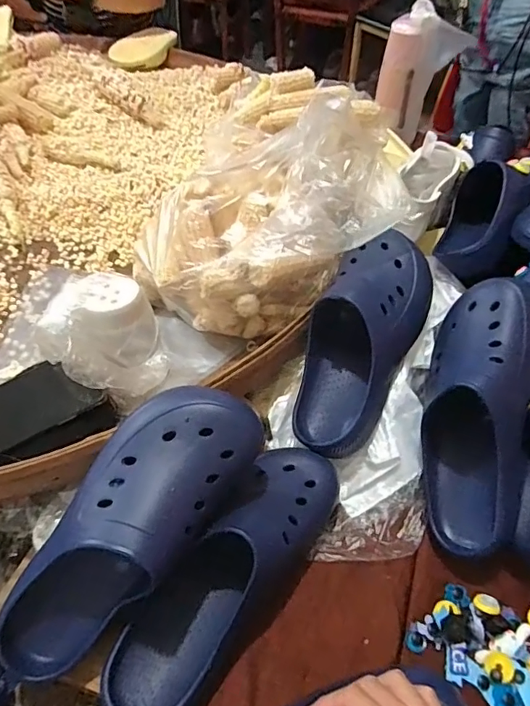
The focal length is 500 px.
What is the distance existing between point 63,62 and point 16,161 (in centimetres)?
39.9

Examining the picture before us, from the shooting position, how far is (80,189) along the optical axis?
2.812 feet

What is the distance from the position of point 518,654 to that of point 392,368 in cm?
29.8

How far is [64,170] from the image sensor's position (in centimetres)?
90.6

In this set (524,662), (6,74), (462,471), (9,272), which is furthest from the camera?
(6,74)

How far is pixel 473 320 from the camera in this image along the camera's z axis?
53.5cm

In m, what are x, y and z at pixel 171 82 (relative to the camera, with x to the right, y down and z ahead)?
(-0.218, -0.633, 1.171)

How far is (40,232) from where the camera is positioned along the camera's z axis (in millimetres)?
811

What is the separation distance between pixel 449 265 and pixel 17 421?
0.584m

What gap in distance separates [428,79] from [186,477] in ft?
2.949

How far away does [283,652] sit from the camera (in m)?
0.461

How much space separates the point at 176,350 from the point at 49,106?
0.719 m

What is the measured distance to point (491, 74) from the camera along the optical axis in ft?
4.188

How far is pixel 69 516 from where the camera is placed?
0.421m

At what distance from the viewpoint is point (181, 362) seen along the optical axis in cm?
64.9

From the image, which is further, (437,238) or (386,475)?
(437,238)

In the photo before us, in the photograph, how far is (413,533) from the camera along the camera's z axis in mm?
533

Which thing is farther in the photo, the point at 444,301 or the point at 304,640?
the point at 444,301

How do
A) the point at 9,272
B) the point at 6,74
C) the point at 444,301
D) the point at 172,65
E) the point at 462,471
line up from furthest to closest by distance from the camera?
the point at 172,65
the point at 6,74
the point at 9,272
the point at 444,301
the point at 462,471

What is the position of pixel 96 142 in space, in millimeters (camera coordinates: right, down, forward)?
(-318, -398, 948)

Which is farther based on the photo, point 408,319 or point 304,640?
point 408,319

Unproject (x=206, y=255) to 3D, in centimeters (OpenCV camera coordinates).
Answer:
(-7.2, -12.0, 61.4)

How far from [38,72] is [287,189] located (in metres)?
0.826
